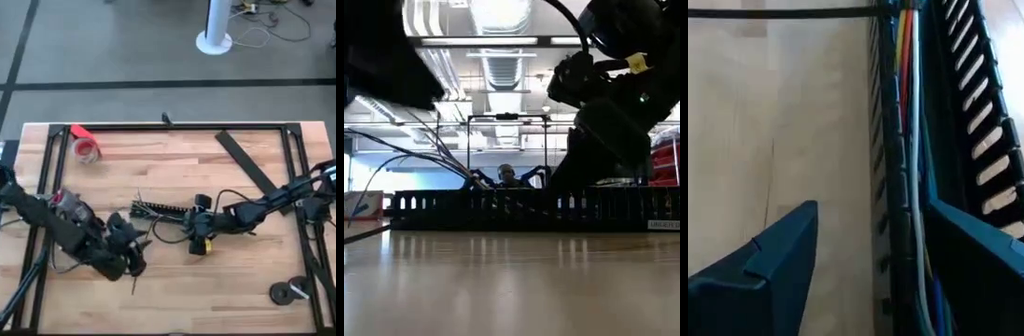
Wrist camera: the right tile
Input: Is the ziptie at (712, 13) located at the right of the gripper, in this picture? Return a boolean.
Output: False
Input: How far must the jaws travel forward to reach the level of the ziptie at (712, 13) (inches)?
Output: 4.3 inches
